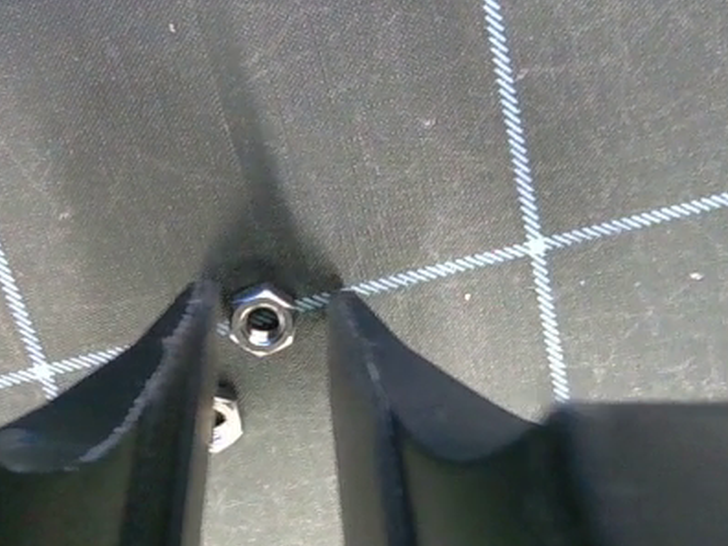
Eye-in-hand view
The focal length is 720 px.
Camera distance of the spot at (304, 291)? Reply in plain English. The spot at (304, 291) sits 6.0 inches from the camera.
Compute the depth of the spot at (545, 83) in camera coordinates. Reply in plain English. The spot at (545, 83) sits 5.6 inches from the camera.
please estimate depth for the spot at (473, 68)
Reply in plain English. The spot at (473, 68) has a depth from the camera of 5.5 inches.
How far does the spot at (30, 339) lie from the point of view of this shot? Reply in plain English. In this image, the depth of the spot at (30, 339) is roughly 5.9 inches.
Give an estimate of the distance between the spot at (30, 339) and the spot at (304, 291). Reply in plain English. The segment joining the spot at (30, 339) and the spot at (304, 291) has a length of 2.4 inches.
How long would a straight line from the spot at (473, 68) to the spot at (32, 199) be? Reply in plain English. A straight line from the spot at (473, 68) to the spot at (32, 199) would be 3.6 inches long.
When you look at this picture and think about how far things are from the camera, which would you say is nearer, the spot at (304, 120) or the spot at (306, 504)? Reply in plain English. Out of the spot at (304, 120) and the spot at (306, 504), closest to the camera is the spot at (304, 120).
